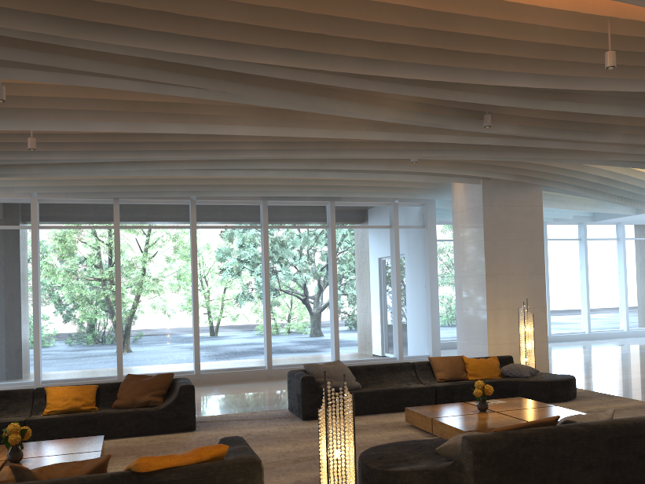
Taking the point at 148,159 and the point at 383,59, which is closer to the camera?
the point at 383,59

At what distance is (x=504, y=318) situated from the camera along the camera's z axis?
40.4ft

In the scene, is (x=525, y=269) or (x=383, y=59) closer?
(x=383, y=59)

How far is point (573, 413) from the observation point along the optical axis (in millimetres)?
7454

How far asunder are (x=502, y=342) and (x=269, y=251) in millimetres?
4891

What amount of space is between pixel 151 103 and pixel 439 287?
502 inches

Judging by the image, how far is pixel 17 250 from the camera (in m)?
12.8

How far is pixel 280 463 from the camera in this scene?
22.0ft

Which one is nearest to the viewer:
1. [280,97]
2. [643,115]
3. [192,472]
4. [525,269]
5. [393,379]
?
[192,472]

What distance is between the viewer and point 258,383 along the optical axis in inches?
512

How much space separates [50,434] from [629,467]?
245 inches

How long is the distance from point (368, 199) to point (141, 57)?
8779 mm

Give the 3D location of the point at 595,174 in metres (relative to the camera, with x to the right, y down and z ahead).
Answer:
(5.25, -1.29, 13.14)

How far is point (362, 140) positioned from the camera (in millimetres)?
9387

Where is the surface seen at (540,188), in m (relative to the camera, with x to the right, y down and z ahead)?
(4.03, -1.00, 12.72)

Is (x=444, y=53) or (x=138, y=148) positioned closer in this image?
(x=444, y=53)

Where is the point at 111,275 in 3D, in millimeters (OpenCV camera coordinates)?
(-3896, 629, 13212)

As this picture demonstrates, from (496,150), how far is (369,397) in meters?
3.89

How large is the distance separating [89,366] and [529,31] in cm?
1012

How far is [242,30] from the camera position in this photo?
545cm

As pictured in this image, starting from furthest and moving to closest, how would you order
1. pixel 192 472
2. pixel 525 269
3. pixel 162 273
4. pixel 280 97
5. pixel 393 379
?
pixel 162 273, pixel 525 269, pixel 393 379, pixel 280 97, pixel 192 472

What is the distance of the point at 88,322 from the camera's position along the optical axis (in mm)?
13033

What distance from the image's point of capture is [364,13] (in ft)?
17.9
